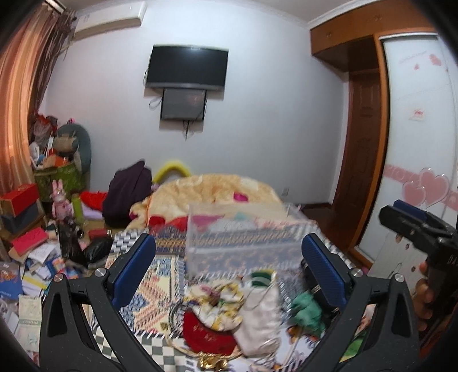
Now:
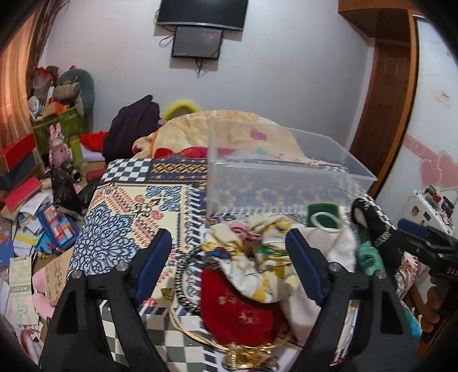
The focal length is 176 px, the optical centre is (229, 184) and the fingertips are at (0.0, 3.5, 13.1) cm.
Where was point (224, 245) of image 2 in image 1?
[196, 298]
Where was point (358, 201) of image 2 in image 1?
[303, 261]
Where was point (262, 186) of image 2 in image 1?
[232, 254]
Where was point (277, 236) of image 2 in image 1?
[228, 293]
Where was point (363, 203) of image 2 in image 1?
[304, 264]
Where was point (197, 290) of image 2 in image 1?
[182, 323]
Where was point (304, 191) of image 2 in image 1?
[265, 255]
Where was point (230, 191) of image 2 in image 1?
[206, 261]
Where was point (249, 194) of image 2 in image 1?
[221, 261]
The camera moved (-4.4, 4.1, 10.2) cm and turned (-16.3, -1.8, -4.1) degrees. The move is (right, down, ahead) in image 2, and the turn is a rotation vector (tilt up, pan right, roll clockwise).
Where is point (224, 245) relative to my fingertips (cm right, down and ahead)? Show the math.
Same point in image 1: (196, 298)
Lens distortion: too large to triangulate
Depth by eye ≈ 14.5 cm
Right of the camera ≈ -0.4 cm
Down from the camera ≈ 5.2 cm
Offset = (right, down, depth) − fingertips = (-0.4, 5.2, 14.5) − (0.0, 3.5, 13.1) = (-0.4, 1.7, 1.4) cm
If I closed now, would that point be between the fingertips? no
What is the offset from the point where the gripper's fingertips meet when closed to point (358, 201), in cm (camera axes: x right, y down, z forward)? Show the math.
Same point in image 1: (303, 261)
Lens distortion: too large to triangulate
Depth by eye ≈ 19.1 cm
Right of the camera ≈ 17.5 cm
Down from the camera ≈ 2.2 cm
Offset = (right, down, depth) − fingertips = (17.5, 2.2, 19.1) − (0.0, 3.5, 13.1) = (17.5, -1.3, 6.0) cm
If I closed now, would that point be between the fingertips? no
